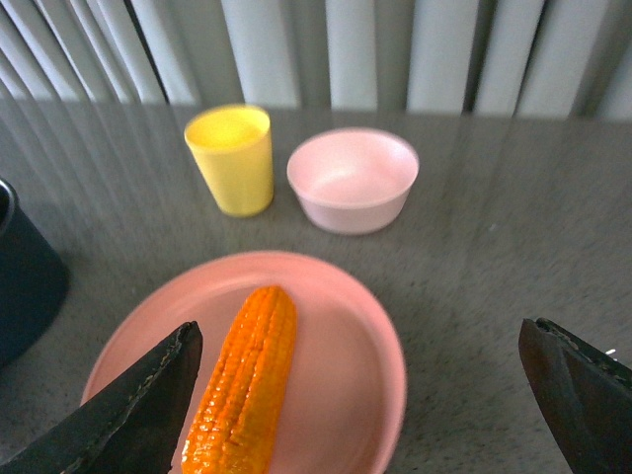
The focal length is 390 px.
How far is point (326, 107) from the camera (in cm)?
58.1
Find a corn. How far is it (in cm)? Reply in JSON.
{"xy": [233, 429], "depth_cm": 20.3}
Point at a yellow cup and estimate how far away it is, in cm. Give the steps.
Location: (233, 180)
Edges: (197, 163), (272, 159)
Size in the image = √((272 - 197)² + (163 - 159)²) = 75 px
Actual size ≈ 6.8 cm
Depth = focal length × actual size / size in the image = 390 × 6.8 / 75 = 35.4 cm
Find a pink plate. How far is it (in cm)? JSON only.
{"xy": [346, 397], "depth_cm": 25.5}
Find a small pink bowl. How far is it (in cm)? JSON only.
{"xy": [352, 177], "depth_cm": 43.3}
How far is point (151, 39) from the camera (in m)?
0.522
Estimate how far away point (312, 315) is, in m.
0.301
